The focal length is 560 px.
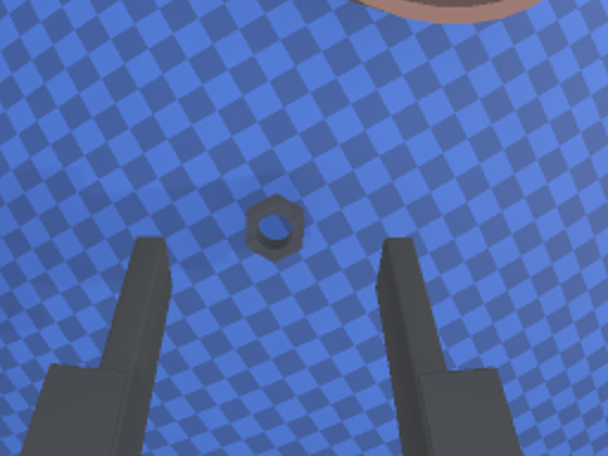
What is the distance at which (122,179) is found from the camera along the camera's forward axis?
19.0 centimetres

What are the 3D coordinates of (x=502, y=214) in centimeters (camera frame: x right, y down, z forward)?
(7.2, -0.3, 19.5)

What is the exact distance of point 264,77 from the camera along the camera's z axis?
0.180 m

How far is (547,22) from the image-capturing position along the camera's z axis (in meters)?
0.174

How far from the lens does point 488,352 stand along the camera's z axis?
8.35 inches

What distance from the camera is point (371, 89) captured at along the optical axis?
18.1cm

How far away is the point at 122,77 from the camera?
179 millimetres

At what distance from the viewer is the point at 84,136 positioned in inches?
7.30

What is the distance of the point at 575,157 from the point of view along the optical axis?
0.189 meters
